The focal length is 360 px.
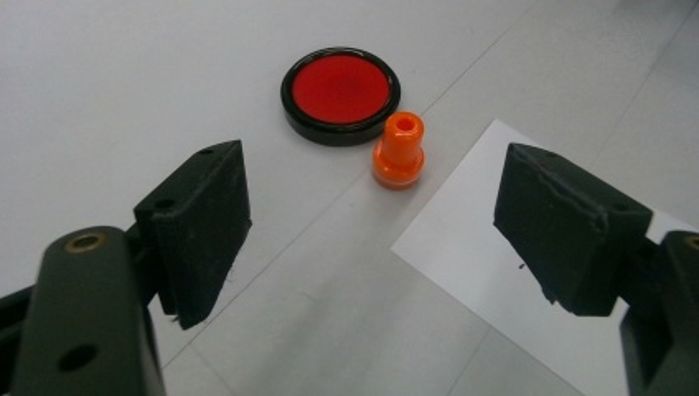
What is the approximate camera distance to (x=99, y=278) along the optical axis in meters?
0.061

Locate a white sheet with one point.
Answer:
(528, 279)

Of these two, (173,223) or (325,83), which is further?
(325,83)

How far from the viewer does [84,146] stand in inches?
7.66

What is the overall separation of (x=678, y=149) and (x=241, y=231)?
24.1 cm

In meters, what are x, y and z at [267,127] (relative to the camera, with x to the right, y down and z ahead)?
(-0.047, -0.040, 0.204)

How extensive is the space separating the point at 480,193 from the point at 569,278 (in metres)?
0.107

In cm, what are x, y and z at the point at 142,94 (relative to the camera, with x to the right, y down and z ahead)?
(-12.5, -6.2, 21.4)

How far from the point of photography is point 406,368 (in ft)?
0.469

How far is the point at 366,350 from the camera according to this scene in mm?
146

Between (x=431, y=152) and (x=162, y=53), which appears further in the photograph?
(x=162, y=53)

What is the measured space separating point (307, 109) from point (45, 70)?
0.173m

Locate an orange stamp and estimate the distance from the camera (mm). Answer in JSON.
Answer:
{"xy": [399, 150], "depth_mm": 164}

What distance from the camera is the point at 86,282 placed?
0.060m

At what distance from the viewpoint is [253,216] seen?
17.5 centimetres

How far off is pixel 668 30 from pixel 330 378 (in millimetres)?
323

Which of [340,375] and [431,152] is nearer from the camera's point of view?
[340,375]

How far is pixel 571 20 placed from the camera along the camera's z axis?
258 millimetres

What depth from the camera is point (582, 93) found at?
8.73 inches
